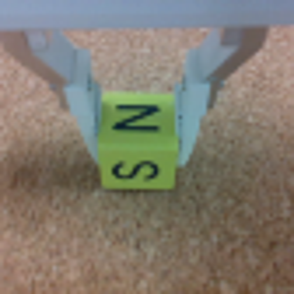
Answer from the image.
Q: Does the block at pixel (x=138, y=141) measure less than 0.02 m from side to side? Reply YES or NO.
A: NO
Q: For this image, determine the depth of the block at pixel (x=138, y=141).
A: 16.6 cm
